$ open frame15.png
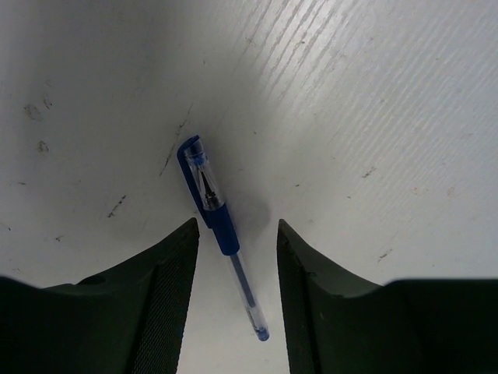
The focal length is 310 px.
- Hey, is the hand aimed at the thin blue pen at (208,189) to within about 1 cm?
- no
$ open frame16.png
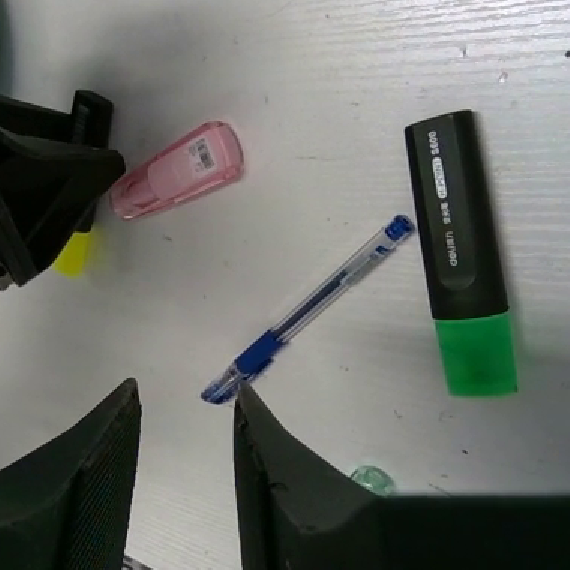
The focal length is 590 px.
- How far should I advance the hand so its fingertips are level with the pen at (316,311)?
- roughly 9.4 cm
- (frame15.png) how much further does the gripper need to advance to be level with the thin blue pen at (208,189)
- roughly 0.9 cm
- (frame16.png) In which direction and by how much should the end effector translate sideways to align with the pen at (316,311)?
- right by 5.4 cm
